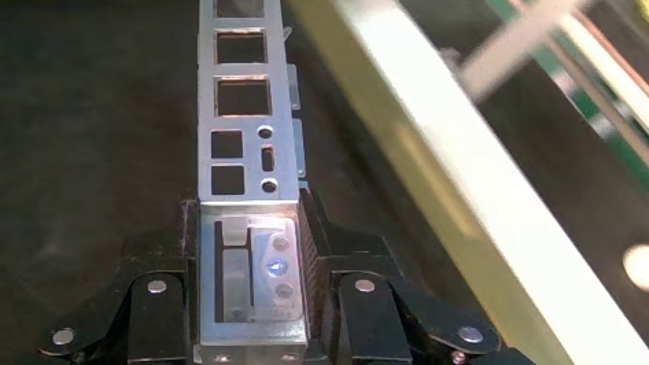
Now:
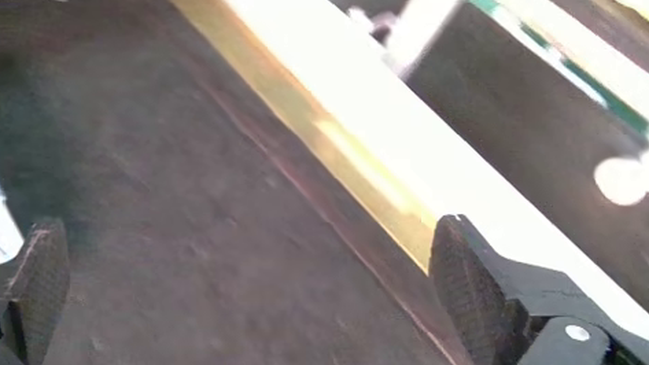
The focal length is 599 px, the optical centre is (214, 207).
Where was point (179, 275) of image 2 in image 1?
hidden
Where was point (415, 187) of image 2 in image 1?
[480, 217]
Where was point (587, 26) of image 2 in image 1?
out of view
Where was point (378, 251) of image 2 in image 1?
[437, 272]
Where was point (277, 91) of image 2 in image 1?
[359, 83]
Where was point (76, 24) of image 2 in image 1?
out of view
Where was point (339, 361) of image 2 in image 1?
out of view
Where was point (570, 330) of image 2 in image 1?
on the gripper
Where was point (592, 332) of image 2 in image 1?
on the gripper
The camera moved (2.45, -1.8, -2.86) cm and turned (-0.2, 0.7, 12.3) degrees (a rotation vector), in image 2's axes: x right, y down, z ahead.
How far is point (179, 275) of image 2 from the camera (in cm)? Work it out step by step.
Same point in image 1: hidden, so can't triangulate
Depth by eye: about 29.4 cm
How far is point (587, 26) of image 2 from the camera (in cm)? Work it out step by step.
Same point in image 1: out of view, so can't triangulate
Depth by eye: about 79.9 cm
